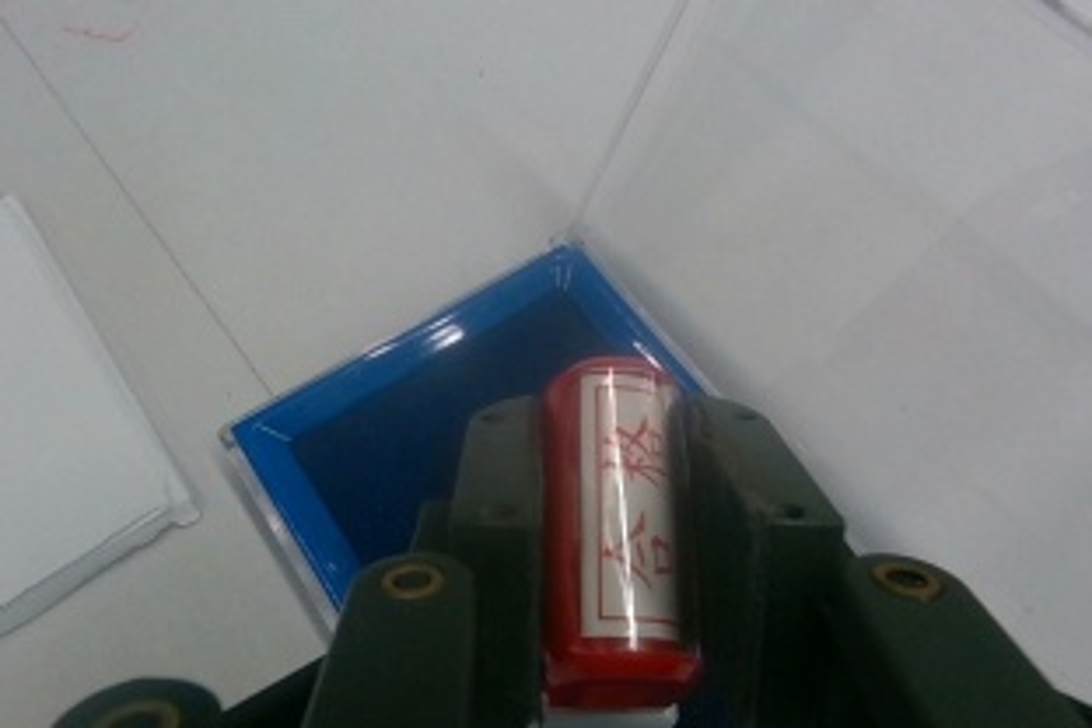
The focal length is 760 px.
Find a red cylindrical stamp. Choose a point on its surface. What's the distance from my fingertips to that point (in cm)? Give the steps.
Where the fingertips would meet: pixel (604, 477), depth ≈ 11.2 cm
Red cylindrical stamp: pixel (621, 652), depth ≈ 8.9 cm
Forward = object depth − fingertip depth = 8.9 − 11.2 = -2.3 cm
Right of the fingertips ≈ 0.0 cm
Down from the fingertips ≈ 1.9 cm
Total distance = √(forward² + right² + down²) = √((-2.3)² + 0.0² + 1.9²) = 3.0 cm
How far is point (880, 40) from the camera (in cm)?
22.7
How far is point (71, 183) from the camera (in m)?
0.192
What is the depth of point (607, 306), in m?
0.160
